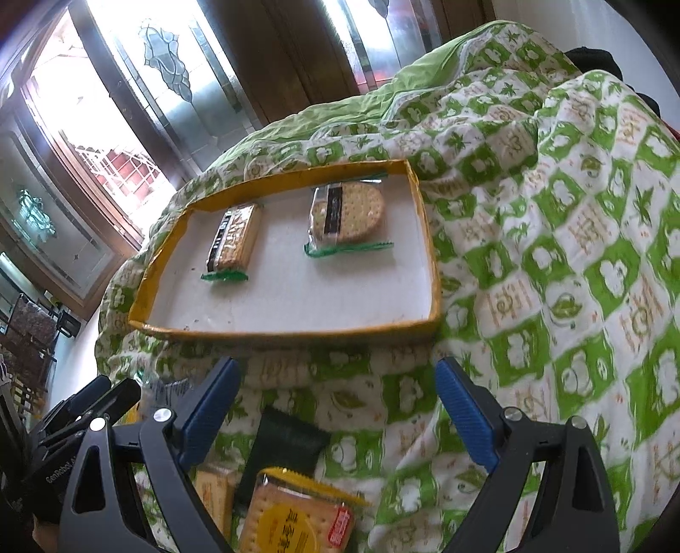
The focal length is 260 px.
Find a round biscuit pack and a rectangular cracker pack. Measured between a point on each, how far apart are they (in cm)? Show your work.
Round biscuit pack: pixel (347, 213), depth ≈ 23.9 cm
Rectangular cracker pack: pixel (236, 236), depth ≈ 26.4 cm
Gap in the image plane ≈ 11.9 cm
Depth gap = 26.4 - 23.9 = 2.5 cm
Straight-line distance = sqrt(gap in the image plane^2 + depth gap^2) = sqrt(11.9^2 + 2.5^2) = 12.2 cm
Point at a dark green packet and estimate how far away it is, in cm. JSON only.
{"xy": [285, 447], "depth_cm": 15.6}
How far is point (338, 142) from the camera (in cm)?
29.1
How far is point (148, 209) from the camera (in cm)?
226.8
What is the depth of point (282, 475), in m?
0.136
